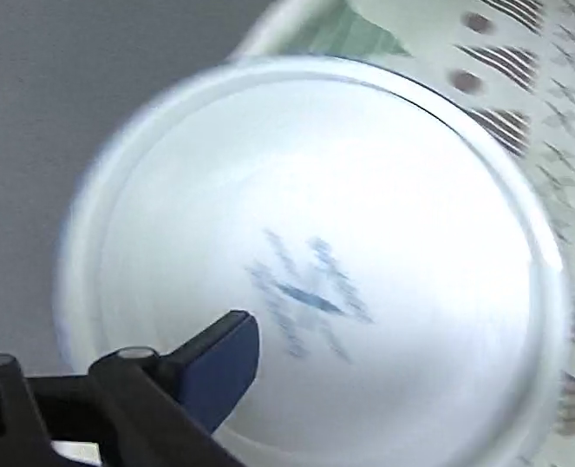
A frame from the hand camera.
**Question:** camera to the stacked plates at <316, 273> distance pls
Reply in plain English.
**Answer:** Roughly 27.2 centimeters from the viewpoint.

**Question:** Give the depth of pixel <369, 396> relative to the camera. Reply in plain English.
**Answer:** Somewhere near 24.6 centimeters.

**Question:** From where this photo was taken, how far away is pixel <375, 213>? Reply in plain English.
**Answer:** The camera is 28.2 centimeters from pixel <375, 213>.

